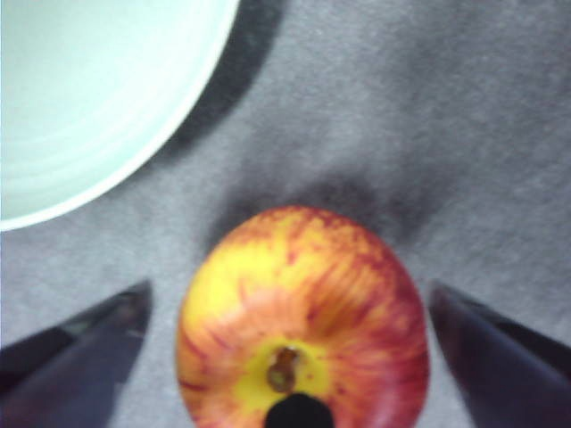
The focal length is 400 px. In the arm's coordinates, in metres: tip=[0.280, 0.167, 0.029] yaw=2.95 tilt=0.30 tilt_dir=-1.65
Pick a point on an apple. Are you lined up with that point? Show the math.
Apple: pixel (299, 312)
Where the gripper would land: (292, 290)
Offset right in the picture ≈ 0.003 m
Offset up in the picture ≈ 0.007 m (measured parallel to the ground, though from here the point appears below the landing spot)
Picture right, in the arm's axes = (cos(yaw), sin(yaw)) = (cos(2.95), sin(2.95)) = (-0.982, 0.190)
Picture up, in the arm's axes = (-sin(yaw), cos(yaw)) = (-0.190, -0.982)
Move = offset right · picture right + offset up · picture up = 0.003 · (-0.982, 0.190) + 0.007 · (-0.190, -0.982) = (-0.004, -0.006) m
Goal = tip + move = (0.280, 0.167) + (-0.004, -0.006) = (0.276, 0.161) m
Distance to move = √((-0.004)² + (-0.006)²) = 0.007 m
Lined up (within 0.02 m)? 0.007 < 0.02, so yes
